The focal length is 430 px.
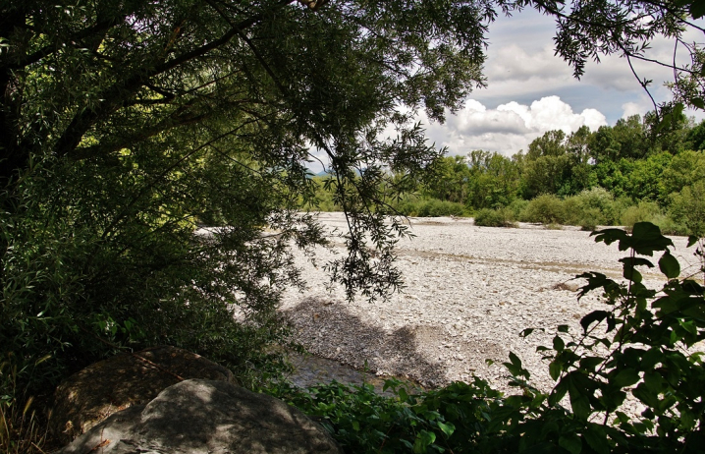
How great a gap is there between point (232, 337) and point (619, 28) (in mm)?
3814

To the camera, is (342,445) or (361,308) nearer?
(342,445)

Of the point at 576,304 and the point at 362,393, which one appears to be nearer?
the point at 362,393

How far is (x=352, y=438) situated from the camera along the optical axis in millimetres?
2257

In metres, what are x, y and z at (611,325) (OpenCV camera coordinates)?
(0.79, 0.30, 1.32)

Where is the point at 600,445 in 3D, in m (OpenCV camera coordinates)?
(0.67, 0.59, 1.18)

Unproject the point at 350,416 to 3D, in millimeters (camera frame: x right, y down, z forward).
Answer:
(-14, 1133, 2605)

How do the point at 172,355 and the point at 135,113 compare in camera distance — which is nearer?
the point at 172,355

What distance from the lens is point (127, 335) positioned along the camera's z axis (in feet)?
10.6

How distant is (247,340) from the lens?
4.18 m

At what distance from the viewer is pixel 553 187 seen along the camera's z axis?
33.0 metres

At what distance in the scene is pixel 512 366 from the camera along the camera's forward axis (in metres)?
1.55

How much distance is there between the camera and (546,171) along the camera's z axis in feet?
108

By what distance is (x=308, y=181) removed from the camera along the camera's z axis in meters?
2.89

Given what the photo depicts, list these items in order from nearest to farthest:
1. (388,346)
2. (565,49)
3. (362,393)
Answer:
(565,49), (362,393), (388,346)

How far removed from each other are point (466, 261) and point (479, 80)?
835 cm

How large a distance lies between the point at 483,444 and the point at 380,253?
149cm

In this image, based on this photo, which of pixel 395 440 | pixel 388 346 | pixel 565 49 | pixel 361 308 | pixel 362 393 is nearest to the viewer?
pixel 395 440

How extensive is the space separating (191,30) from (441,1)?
5.81ft

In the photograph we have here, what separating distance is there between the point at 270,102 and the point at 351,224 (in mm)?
946

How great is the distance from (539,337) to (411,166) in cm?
597

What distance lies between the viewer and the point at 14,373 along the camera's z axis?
6.83 ft

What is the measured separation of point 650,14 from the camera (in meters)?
2.57
